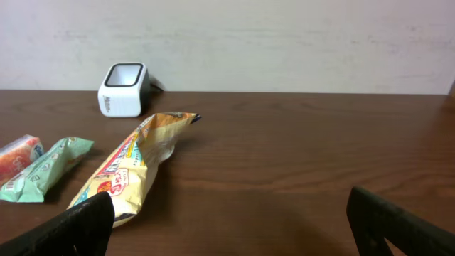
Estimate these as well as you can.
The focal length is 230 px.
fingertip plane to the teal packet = 6.1 inches
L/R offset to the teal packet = left: 9.9 inches
